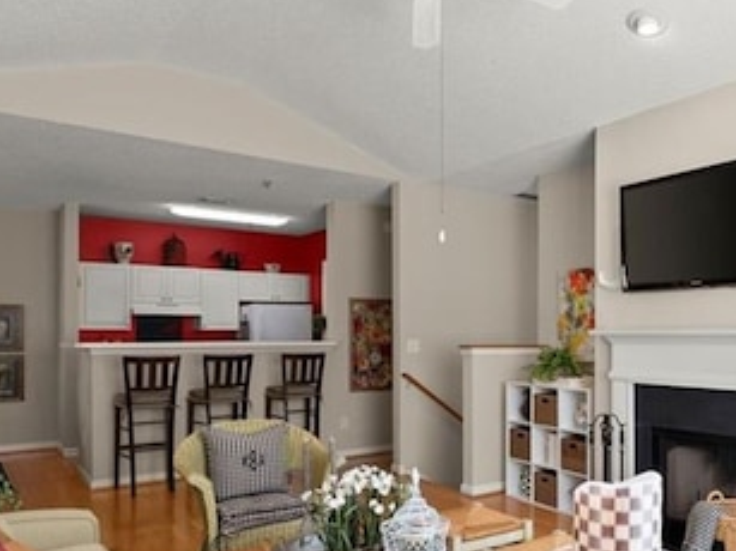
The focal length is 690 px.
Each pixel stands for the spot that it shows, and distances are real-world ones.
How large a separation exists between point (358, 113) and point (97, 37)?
1519 millimetres

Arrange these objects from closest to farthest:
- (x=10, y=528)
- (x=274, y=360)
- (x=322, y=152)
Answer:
(x=10, y=528)
(x=322, y=152)
(x=274, y=360)

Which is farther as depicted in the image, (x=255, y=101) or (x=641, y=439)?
(x=255, y=101)

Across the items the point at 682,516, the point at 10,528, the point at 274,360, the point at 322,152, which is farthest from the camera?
the point at 274,360

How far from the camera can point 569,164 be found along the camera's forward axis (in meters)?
5.07

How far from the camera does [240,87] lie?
5.04m

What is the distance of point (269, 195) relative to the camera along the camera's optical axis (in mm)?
6376

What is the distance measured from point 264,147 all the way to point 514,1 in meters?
2.27

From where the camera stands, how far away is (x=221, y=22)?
405 cm

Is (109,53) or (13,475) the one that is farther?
(13,475)

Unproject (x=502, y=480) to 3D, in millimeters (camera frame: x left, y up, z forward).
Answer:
(-1056, -1603, 5210)

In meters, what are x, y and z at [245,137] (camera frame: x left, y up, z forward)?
(0.75, 0.90, 5.03)

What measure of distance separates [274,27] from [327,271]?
9.58ft

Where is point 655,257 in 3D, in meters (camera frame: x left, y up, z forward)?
(-1.64, 0.11, 3.72)

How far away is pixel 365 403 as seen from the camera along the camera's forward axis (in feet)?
22.0

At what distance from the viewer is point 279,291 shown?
8630 mm

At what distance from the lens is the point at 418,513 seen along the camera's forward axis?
1898mm

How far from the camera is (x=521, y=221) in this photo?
20.5ft

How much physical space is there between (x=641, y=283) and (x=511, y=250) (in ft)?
7.90

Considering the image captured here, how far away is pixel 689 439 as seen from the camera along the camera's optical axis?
3516mm

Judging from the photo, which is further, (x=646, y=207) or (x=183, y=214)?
(x=183, y=214)

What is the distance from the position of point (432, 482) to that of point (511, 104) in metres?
3.07

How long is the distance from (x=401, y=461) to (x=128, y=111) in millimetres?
3142
